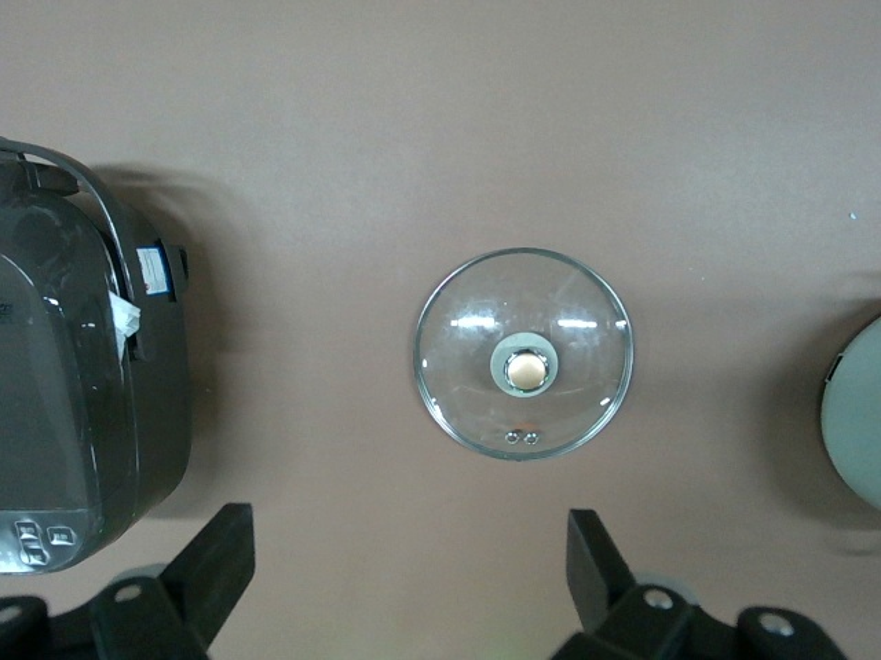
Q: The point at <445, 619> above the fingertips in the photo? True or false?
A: False.
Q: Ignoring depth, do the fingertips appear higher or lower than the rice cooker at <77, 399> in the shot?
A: Lower.
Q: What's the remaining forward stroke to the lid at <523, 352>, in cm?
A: Approximately 38 centimeters.
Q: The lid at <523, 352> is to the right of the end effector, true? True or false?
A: True.
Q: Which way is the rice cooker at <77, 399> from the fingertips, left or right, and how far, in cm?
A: Left 29 centimeters.
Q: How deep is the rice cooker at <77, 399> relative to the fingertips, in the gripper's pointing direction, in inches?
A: Approximately 10 inches.
